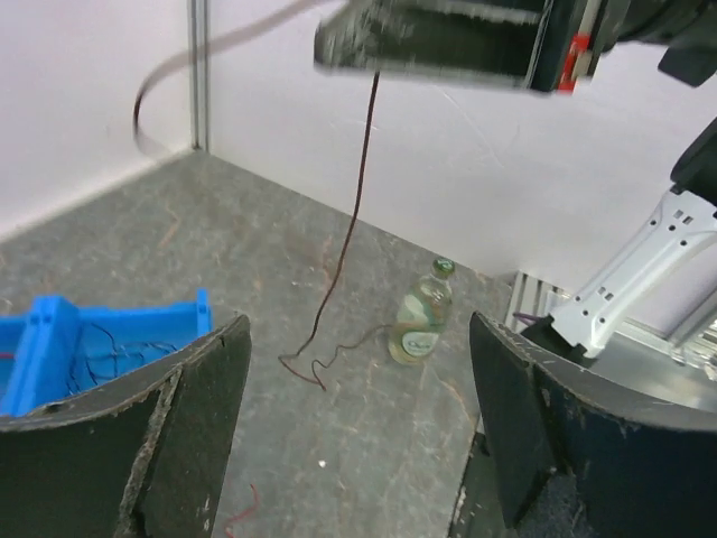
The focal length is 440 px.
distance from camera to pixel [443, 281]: 52.9 cm
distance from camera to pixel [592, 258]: 77.0 cm
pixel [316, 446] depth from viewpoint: 49.6 cm
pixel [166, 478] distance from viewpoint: 8.6 cm
